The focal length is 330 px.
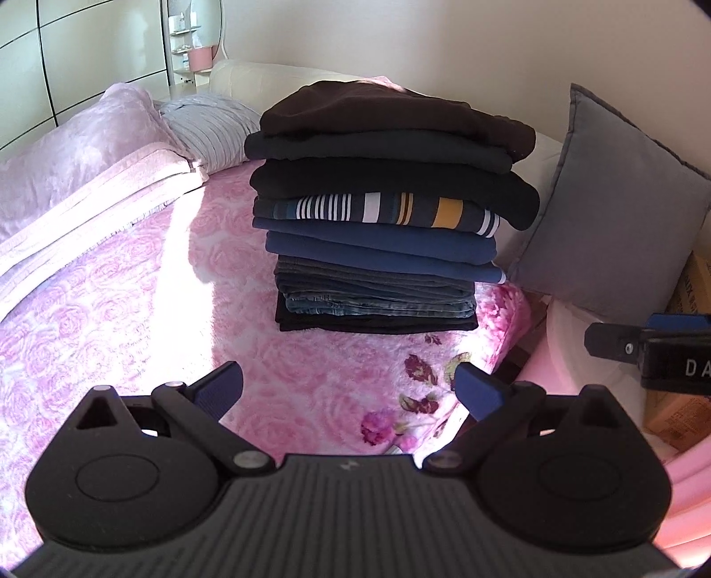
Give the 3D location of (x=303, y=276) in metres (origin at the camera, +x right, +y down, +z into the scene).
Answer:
(-0.064, -0.018, 0.437)

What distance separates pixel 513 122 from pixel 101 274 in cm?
84.1

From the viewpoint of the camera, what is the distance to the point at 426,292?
460mm

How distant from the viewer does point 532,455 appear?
0.056 metres

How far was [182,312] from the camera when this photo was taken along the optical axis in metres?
0.550

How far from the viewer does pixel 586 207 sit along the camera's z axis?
1.481ft

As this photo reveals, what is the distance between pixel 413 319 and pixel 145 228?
27.03 inches

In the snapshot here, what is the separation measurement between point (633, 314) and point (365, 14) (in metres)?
0.934

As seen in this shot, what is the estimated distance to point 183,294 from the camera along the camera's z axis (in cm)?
57.9

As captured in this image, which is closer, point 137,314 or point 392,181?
point 392,181

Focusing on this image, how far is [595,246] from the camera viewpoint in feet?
1.525

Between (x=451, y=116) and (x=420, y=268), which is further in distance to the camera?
(x=420, y=268)

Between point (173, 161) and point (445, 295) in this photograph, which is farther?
point (173, 161)

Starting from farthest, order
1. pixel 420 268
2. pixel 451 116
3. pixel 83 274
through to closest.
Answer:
pixel 83 274 → pixel 420 268 → pixel 451 116

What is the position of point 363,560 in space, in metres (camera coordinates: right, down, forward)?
(0.002, 0.040, 0.037)

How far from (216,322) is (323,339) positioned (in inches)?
7.58

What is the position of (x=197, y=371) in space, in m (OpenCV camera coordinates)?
(-0.243, 0.129, 0.470)

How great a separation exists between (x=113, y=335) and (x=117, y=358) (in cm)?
5.6

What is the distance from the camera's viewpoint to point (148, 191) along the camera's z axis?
0.667 meters

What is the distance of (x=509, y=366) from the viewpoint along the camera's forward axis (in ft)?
2.549

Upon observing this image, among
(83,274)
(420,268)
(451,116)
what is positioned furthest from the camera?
(83,274)

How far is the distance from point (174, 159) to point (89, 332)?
0.436 m

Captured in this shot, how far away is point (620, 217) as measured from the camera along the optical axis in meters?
0.421
